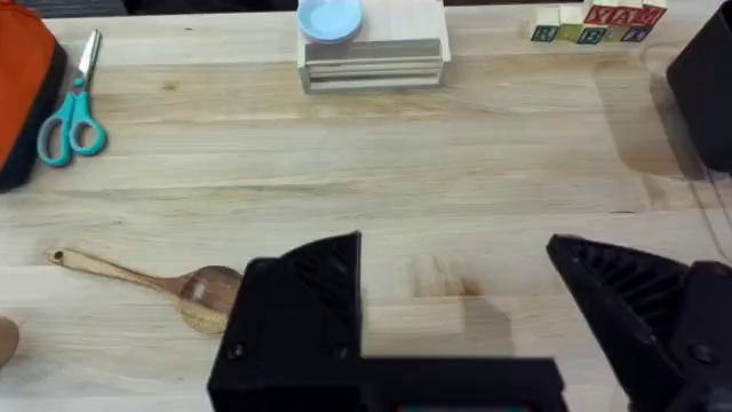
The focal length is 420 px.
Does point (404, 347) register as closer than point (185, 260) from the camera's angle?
Yes

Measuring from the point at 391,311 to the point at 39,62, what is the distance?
53.8 cm

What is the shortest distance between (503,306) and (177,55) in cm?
52.9

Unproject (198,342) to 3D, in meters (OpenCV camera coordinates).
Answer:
(-0.173, 0.140, 0.440)

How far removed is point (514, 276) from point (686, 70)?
30.5 cm

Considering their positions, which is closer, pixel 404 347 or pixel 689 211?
pixel 404 347

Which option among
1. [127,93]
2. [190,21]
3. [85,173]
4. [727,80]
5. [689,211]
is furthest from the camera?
[190,21]

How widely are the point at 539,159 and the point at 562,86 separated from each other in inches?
4.55

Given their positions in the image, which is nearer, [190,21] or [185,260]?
[185,260]

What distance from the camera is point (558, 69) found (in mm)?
553

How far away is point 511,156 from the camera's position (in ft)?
1.671

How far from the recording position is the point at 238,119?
0.535 metres

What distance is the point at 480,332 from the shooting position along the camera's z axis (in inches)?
17.24

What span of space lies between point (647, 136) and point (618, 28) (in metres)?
0.150

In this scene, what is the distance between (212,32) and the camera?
0.585 m

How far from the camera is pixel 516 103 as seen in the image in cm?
53.5

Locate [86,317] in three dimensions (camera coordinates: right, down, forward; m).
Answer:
(-0.299, 0.116, 0.451)

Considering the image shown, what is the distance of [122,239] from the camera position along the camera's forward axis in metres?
0.481

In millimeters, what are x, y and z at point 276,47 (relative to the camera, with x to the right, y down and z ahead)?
(-119, -224, 574)

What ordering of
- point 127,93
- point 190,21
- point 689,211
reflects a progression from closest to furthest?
point 689,211
point 127,93
point 190,21

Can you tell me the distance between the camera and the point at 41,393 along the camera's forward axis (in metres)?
0.425

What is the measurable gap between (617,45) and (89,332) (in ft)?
2.422

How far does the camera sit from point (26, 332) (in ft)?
1.465
